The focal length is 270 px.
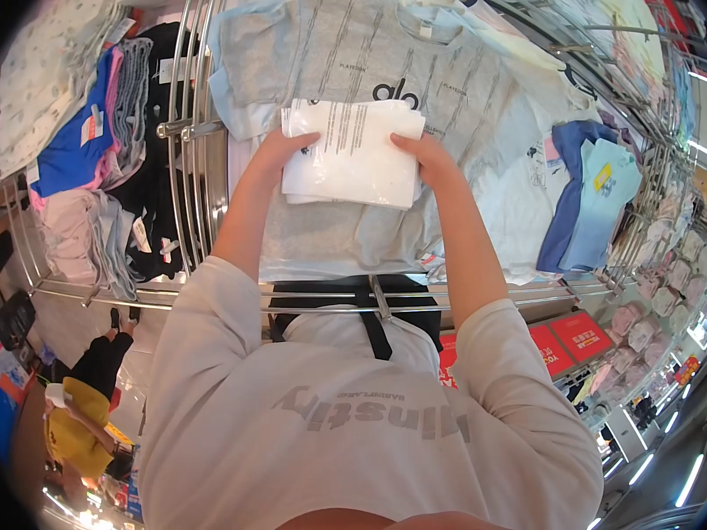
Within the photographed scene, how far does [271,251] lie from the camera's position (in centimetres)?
58.4

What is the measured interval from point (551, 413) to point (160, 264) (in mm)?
662

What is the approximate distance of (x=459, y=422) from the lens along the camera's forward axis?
0.830 feet

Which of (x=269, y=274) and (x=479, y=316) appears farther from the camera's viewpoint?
(x=269, y=274)

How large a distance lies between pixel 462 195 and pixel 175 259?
547mm

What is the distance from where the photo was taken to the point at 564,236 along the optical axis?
660 millimetres

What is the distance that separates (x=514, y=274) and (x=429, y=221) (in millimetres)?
392

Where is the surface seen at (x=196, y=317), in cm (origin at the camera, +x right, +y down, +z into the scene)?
(-20.0, 6.7, 29.9)

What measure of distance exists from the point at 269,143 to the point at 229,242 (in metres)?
0.172

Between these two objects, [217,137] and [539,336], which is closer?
[217,137]

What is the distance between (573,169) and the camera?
0.529m

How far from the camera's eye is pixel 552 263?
70.0cm

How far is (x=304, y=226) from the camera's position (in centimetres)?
57.4

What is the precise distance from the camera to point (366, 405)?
0.266 m

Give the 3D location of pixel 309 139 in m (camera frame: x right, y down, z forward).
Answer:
(-0.076, -0.209, 0.416)

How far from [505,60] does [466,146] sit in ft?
0.711

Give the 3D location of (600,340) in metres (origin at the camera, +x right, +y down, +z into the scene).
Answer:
(2.432, 0.771, 1.770)

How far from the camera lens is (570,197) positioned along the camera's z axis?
59.0cm

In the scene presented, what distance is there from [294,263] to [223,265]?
11.81 inches

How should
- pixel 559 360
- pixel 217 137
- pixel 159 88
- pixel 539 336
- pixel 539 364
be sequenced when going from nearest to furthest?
pixel 539 364, pixel 159 88, pixel 217 137, pixel 559 360, pixel 539 336

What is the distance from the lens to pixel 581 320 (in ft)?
6.373

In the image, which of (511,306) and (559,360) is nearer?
(511,306)

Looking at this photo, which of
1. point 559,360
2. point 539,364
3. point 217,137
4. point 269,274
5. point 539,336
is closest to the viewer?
point 539,364
